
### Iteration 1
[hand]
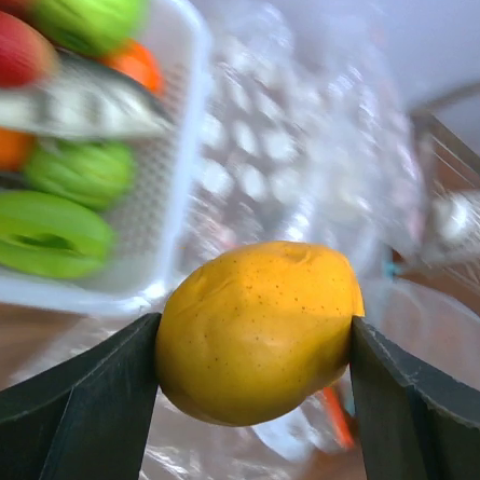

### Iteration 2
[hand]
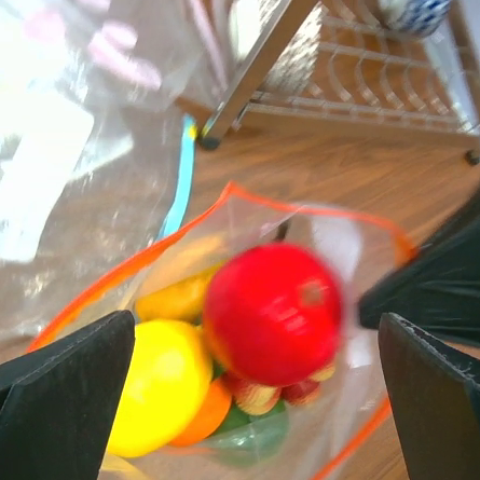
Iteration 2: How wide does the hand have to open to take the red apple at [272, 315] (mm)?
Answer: Around 75 millimetres across.
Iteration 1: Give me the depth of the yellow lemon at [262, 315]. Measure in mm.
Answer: 116 millimetres, roughly.
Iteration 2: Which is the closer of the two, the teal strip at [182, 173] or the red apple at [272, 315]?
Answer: The red apple, by the look of it.
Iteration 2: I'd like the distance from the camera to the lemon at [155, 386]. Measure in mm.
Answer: 216 millimetres.
